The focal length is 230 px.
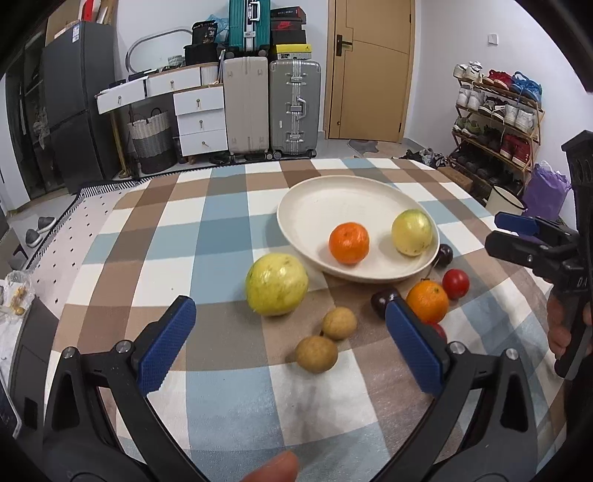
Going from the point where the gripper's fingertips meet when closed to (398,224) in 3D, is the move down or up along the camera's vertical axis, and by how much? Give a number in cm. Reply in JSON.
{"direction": "up", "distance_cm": 4.3}

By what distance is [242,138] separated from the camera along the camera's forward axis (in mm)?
1490

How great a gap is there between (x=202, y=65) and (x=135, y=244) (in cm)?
145.3

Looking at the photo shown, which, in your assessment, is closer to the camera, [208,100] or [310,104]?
[208,100]

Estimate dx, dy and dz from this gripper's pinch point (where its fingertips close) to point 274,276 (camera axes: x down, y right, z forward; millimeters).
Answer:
(-3, -11, 31)

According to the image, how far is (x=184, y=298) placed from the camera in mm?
99

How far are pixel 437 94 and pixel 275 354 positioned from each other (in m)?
2.400

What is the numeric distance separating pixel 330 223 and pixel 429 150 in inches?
79.37

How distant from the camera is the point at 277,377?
142 mm

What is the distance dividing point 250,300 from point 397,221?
0.173m

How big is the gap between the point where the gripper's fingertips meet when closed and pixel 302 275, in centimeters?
4.1

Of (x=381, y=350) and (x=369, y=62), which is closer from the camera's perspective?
(x=381, y=350)

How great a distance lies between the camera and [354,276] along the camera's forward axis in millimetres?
184

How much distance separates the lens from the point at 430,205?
0.332m

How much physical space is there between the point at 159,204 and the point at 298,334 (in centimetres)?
28.9

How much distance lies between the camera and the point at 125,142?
1381mm

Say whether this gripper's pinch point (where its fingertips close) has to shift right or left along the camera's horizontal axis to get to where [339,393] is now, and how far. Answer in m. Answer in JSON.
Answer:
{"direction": "right", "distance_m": 0.036}

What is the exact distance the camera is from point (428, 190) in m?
0.373

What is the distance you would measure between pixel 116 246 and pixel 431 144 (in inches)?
96.23

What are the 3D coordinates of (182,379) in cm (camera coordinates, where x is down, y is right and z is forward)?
(11.2, -8.2, 13.3)

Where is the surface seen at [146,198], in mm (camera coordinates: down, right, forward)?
(-57, -247, 334)

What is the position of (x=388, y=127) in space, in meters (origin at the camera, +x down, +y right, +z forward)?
(-1.119, 1.056, 2.087)

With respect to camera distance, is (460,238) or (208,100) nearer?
(460,238)

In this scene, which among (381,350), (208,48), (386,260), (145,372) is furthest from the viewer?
(208,48)

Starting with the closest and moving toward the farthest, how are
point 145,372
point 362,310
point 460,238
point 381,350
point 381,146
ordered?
1. point 145,372
2. point 381,350
3. point 362,310
4. point 460,238
5. point 381,146

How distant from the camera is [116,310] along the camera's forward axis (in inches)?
6.71

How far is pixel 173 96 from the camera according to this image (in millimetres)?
1202
